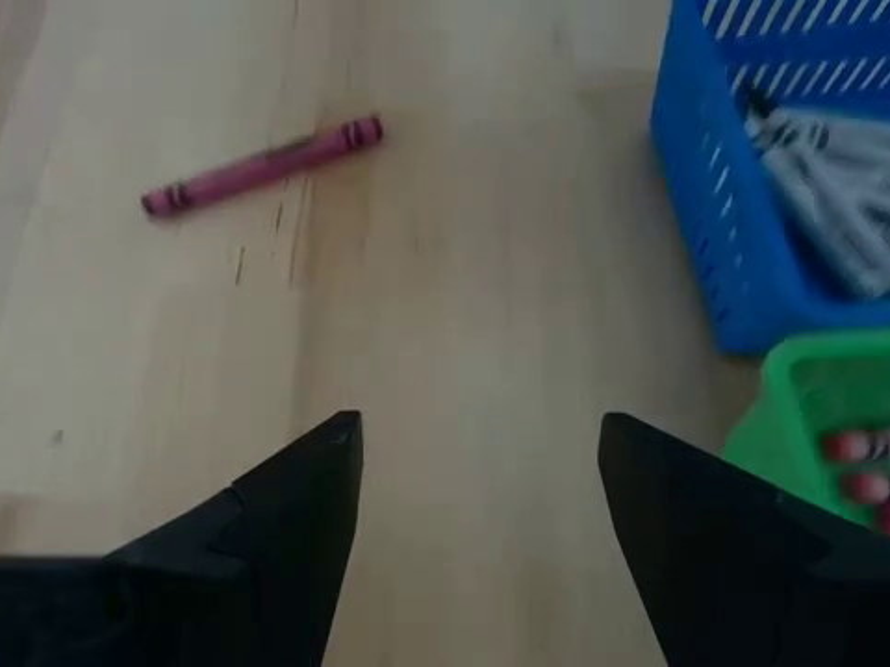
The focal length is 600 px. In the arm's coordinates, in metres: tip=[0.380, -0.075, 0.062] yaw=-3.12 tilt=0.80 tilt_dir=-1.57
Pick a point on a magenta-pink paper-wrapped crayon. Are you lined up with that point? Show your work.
Magenta-pink paper-wrapped crayon: at (319, 149)
Where the gripper would land if lowered vertically: (464, 505)
Offset right in the picture ≈ -0.048 m
Offset up in the picture ≈ 0.116 m
Picture right, in the arm's axes = (cos(yaw), sin(yaw)) = (cos(-3.12), sin(-3.12)) = (-1.000, -0.022)
Picture up, in the arm's axes = (-sin(yaw), cos(yaw)) = (0.022, -1.000)
Move = offset right × picture right + offset up × picture up = -0.048 × (-1.000, -0.022) + 0.116 × (0.022, -1.000) = (0.051, -0.115) m
New position = tip + move = (0.380, -0.075) + (0.051, -0.115) = (0.431, -0.190) m
Length of the move = √(0.051² + (-0.115)²) = 0.126 m
Lined up (within 0.02 m)? 0.126 ≥ 0.02, so no
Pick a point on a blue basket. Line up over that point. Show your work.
Blue basket: at (887, 58)
Where the gripper would land if lowered vertically: (464, 505)
Offset right in the picture ≈ 0.141 m
Offset up in the picture ≈ 0.141 m
Picture right, in the arm's axes = (cos(yaw), sin(yaw)) = (cos(-3.12), sin(-3.12)) = (-1.000, -0.022)
Picture up, in the arm's axes = (-sin(yaw), cos(yaw)) = (0.022, -1.000)
Move = offset right × picture right + offset up × picture up = 0.141 × (-1.000, -0.022) + 0.141 × (0.022, -1.000) = (-0.138, -0.144) m
New position = tip + move = (0.380, -0.075) + (-0.138, -0.144) = (0.242, -0.219) m
Length of the move = √((-0.138)² + (-0.144)²) = 0.199 m
Lined up before the move (within 0.02 m)? 0.199 ≥ 0.02, so no
